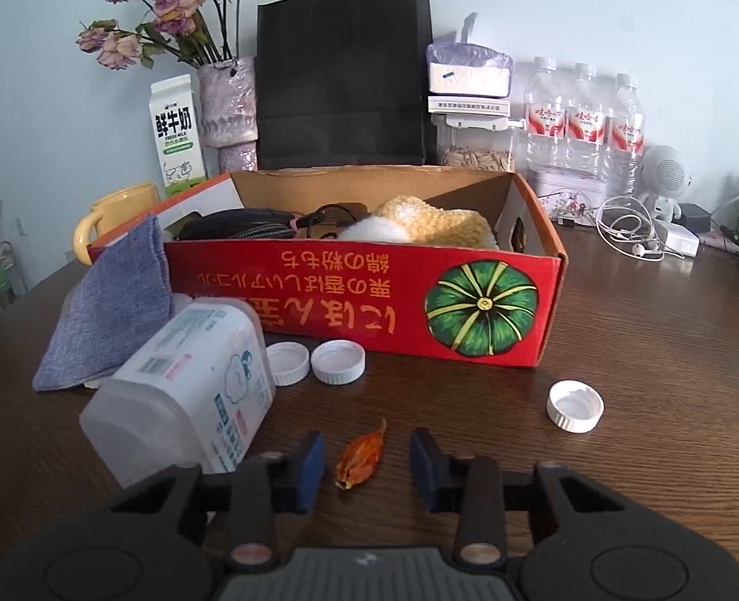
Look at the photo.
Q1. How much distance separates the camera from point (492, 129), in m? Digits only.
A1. 0.436

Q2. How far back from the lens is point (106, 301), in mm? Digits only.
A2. 226

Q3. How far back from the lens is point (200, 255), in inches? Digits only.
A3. 8.6

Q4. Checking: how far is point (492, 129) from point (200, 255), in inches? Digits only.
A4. 15.0

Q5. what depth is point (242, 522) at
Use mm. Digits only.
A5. 60

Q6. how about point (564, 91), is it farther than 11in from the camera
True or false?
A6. True

